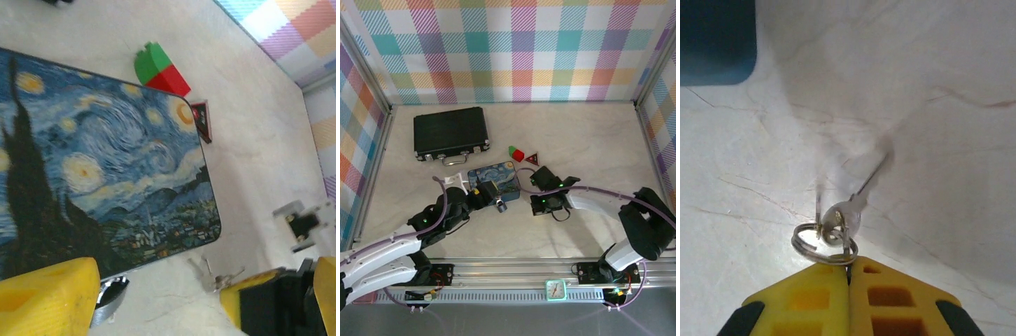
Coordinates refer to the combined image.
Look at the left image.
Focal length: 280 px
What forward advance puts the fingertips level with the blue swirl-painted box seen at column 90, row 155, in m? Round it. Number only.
0.08
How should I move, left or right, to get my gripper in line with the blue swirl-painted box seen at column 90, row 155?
left
